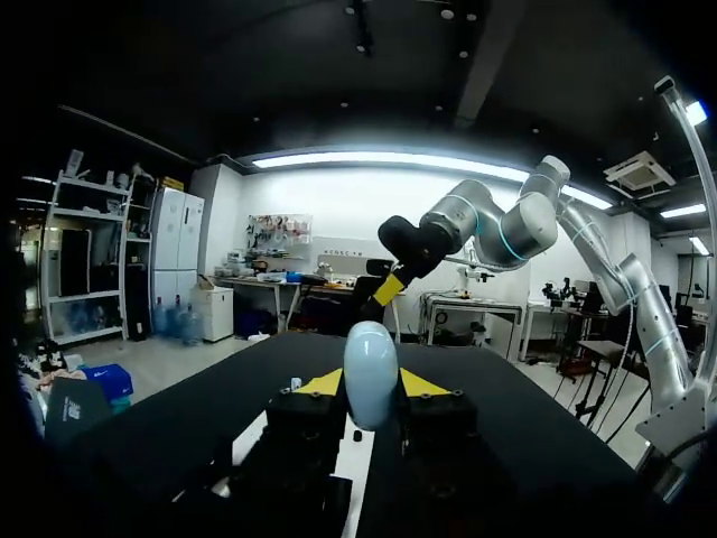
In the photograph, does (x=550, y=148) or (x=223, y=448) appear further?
(x=550, y=148)

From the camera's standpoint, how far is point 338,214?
3226 mm

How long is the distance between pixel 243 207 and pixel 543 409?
4.27 metres

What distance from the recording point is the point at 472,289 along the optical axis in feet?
9.76

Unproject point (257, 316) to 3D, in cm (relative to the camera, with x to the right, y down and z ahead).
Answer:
(-146.0, 42.6, 265.3)

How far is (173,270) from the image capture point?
2281mm

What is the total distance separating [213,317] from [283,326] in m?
0.88

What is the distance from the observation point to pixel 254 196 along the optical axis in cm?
338.9

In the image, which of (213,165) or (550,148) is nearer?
(550,148)

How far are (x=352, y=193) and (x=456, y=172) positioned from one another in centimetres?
157.1

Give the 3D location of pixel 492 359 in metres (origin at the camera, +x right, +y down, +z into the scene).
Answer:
(0.332, 0.218, 0.586)

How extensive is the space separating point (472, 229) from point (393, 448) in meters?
0.39

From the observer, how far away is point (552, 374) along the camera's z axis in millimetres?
1994

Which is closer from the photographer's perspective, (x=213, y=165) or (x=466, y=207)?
(x=466, y=207)

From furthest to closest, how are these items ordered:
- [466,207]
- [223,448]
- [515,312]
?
[515,312] > [466,207] > [223,448]

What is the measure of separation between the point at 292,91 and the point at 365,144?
4.343ft

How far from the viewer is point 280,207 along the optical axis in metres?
3.33

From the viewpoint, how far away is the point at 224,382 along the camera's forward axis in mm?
335

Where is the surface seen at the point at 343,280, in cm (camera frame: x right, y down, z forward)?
(-41.0, -1.9, 305.2)

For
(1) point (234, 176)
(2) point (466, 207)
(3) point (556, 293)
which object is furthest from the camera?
(1) point (234, 176)

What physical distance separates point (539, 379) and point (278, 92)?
15.675ft

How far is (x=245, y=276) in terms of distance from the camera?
2.90 metres

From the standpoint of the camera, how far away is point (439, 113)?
2.50m
